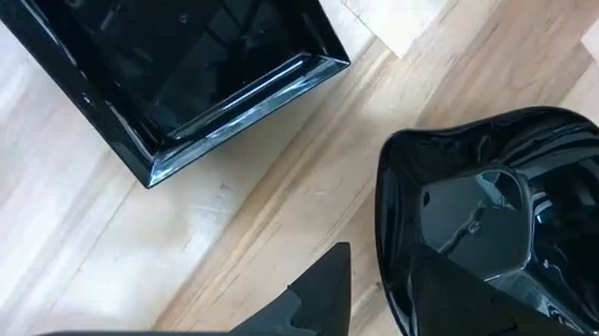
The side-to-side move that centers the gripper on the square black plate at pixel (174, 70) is 0.057m left.
